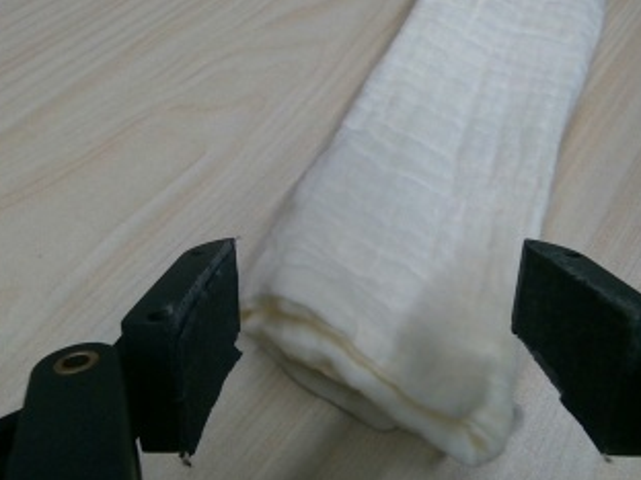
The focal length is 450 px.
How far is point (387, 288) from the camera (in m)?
0.14
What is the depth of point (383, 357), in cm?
13.2
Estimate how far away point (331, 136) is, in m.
0.16
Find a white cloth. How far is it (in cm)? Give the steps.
Pixel: (379, 288)
Opposite edges: (302, 178), (539, 231)
Size in the image = sqrt((539 - 302)**2 + (231 - 178)**2) = 243 px
Real size ~ 8.3 cm
Distance from the camera = focal length * real size / size in the image = 450 * 8.3 / 243 = 15.4 cm
